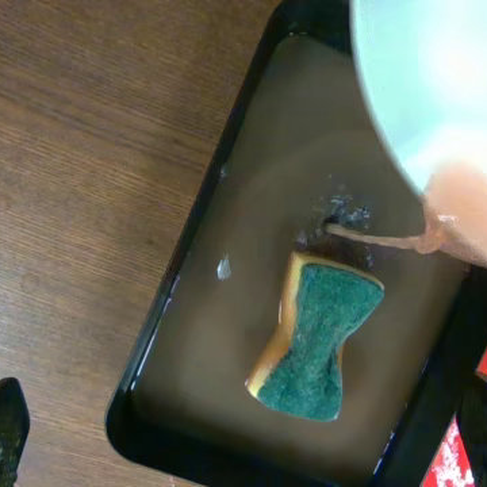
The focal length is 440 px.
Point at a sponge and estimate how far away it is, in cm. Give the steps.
Pixel: (330, 295)
Edges: (288, 413), (341, 263)
Apparent span = √((341 - 288)² + (413 - 263)²) = 159 px
Physical span ≈ 9.2 cm
Depth = focal length × physical span / apparent span = 440 × 9.2 / 159 = 25.5 cm
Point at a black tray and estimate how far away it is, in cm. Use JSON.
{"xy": [153, 445], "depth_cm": 26.1}
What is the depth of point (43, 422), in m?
0.274
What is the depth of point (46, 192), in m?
0.260
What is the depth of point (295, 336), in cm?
25.7
